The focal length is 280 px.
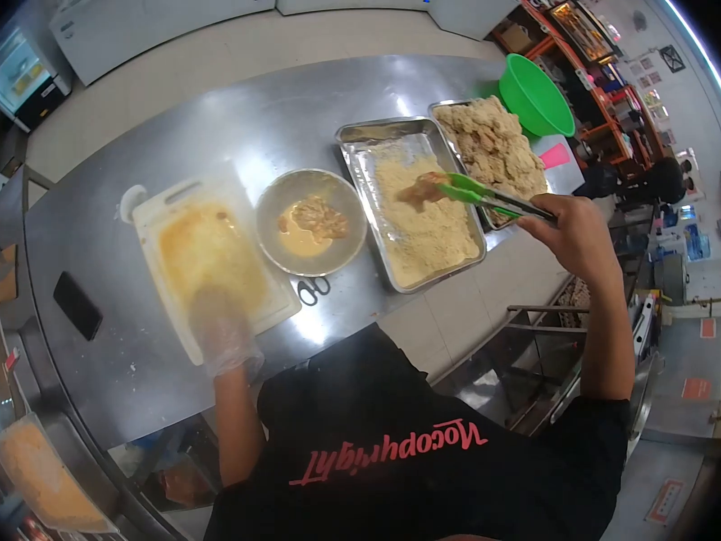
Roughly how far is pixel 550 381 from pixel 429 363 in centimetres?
114.9

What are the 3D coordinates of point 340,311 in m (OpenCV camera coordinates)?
(-0.041, 0.082, 0.554)

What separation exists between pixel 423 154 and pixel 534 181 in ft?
0.991

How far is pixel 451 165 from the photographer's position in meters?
0.629

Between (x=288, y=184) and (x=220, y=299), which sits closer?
(x=220, y=299)

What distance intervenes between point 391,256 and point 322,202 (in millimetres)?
180

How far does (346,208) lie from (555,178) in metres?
1.029

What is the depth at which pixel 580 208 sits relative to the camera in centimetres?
22.0

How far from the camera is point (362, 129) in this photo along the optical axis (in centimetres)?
59.9

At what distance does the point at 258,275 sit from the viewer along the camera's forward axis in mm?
492

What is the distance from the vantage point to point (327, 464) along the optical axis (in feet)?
0.623

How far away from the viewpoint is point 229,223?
0.488 m

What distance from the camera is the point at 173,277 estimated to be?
1.433 ft

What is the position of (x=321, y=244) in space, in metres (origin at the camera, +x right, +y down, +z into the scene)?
(-0.074, -0.050, 0.527)

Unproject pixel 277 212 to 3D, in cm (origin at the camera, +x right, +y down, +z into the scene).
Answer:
(-15.7, -11.2, 50.1)

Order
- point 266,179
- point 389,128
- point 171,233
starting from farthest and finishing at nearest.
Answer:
point 389,128
point 266,179
point 171,233

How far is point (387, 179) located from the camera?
0.607 meters

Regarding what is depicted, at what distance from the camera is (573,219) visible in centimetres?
22.6

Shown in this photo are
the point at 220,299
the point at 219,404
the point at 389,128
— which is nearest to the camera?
the point at 219,404

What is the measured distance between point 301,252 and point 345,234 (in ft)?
0.300

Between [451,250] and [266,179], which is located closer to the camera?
[266,179]

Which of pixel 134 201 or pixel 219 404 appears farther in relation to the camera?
pixel 134 201

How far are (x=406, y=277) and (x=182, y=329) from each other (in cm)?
45.6
